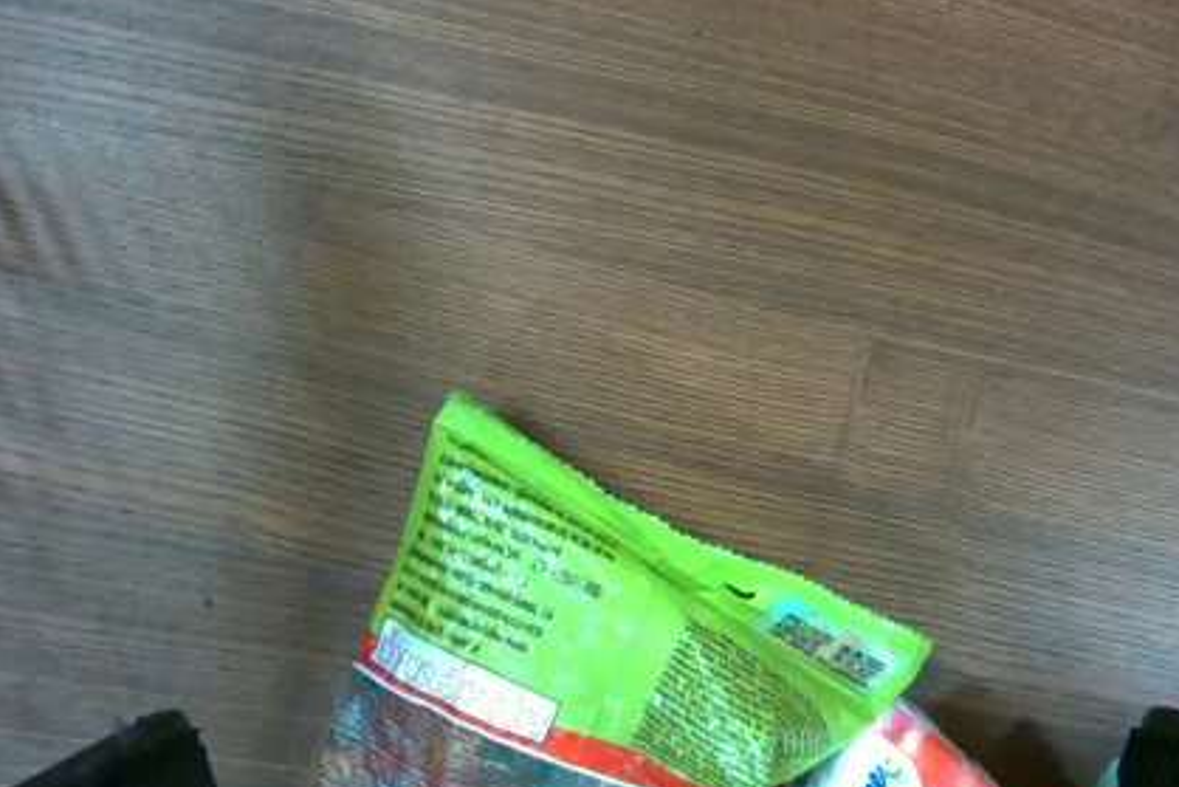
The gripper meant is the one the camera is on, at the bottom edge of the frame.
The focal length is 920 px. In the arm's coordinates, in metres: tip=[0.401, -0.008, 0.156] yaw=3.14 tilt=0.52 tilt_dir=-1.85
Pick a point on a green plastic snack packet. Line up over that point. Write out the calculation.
Green plastic snack packet: at (616, 675)
Spot straight below the gripper: (585, 598)
Error right in the picture ≈ 0.007 m
Error up in the picture ≈ -0.018 m
Picture right, in the arm's axes = (cos(yaw), sin(yaw)) = (cos(3.14), sin(3.14)) = (-1.000, 0.002)
Picture up, in the arm's axes = (-sin(yaw), cos(yaw)) = (-0.002, -1.000)
Move = error right * picture right + error up * picture up = 0.007 * (-1.000, 0.002) + (-0.018) * (-0.002, -1.000) = (-0.007, 0.018) m
Goal = tip + move = (0.401, -0.008) + (-0.007, 0.018) = (0.394, 0.010) m
Distance to move = sqrt((-0.007)^2 + 0.018^2) = 0.019 m
Lined up already (within 0.02 m)? 0.019 < 0.02, so yes
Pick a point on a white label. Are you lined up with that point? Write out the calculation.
White label: at (458, 684)
Spot straight below the gripper: (585, 598)
Error right in the picture ≈ -0.031 m
Error up in the picture ≈ -0.021 m
Picture right, in the arm's axes = (cos(yaw), sin(yaw)) = (cos(3.14), sin(3.14)) = (-1.000, 0.002)
Picture up, in the arm's axes = (-sin(yaw), cos(yaw)) = (-0.002, -1.000)
Move = error right * picture right + error up * picture up = -0.031 * (-1.000, 0.002) + (-0.021) * (-0.002, -1.000) = (0.031, 0.021) m
Goal = tip + move = (0.401, -0.008) + (0.031, 0.021) = (0.432, 0.013) m
Distance to move = sqrt(0.031^2 + 0.021^2) = 0.037 m
Lined up (within 0.02 m)? 0.037 >= 0.02, so no
